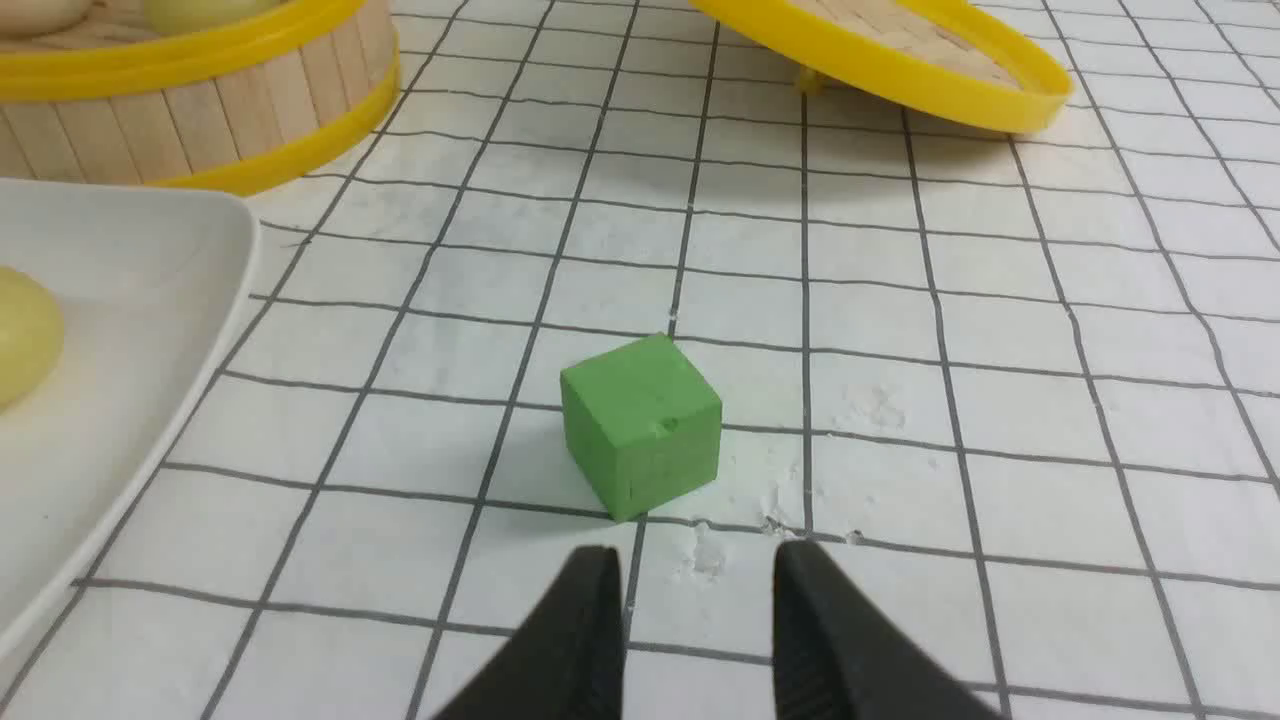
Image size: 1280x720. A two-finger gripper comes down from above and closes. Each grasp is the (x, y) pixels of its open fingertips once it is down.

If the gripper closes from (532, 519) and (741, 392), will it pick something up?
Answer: Yes

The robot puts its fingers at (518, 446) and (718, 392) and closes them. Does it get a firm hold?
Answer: Yes

